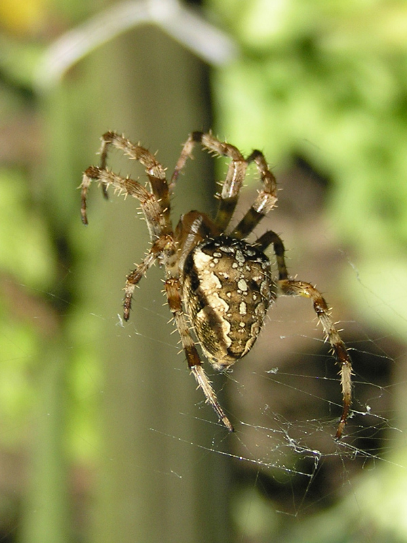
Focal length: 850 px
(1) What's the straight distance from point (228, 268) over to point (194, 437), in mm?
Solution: 25
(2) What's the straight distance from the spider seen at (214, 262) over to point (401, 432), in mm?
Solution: 35
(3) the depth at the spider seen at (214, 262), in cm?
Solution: 8.0
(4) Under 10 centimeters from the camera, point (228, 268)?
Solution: Yes
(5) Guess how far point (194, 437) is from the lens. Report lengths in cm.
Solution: 9.5
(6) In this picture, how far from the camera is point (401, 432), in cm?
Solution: 9.9
